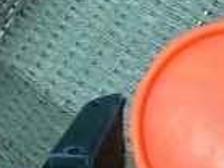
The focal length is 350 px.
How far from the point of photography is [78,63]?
1.101ft

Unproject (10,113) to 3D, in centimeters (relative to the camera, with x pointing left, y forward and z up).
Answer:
(9.4, 35.4, -2.9)

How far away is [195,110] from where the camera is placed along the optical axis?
25.0 cm

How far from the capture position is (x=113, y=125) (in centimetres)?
8.8

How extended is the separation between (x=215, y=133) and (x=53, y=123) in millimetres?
151

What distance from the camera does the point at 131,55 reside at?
0.310m

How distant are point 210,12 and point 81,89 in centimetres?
13.2

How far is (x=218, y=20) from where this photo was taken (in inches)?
10.97

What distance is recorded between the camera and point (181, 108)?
25.5 centimetres

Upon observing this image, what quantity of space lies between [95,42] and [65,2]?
2.51 inches

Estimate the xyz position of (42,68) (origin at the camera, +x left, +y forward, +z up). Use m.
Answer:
(0.064, 0.354, 0.014)

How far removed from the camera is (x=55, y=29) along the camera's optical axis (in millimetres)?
360

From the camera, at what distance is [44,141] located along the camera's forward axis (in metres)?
0.325

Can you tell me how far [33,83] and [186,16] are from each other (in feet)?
0.524

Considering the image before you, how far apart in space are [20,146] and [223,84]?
194 mm

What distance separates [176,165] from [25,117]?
163 millimetres

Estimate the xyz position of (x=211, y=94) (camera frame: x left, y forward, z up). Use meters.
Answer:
(-0.073, 0.248, -0.008)

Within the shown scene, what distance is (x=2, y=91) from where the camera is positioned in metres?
0.367
